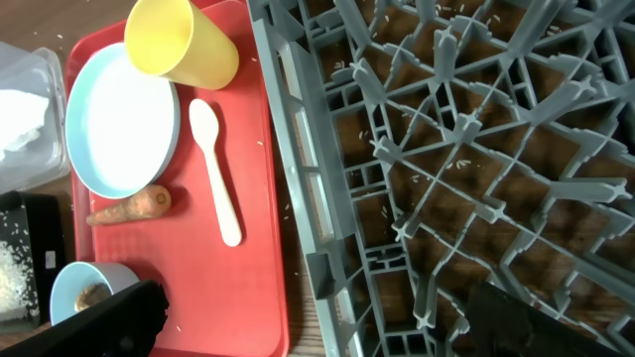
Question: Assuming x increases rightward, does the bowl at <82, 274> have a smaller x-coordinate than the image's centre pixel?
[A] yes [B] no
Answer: A

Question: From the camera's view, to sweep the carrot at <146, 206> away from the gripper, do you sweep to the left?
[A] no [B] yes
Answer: B

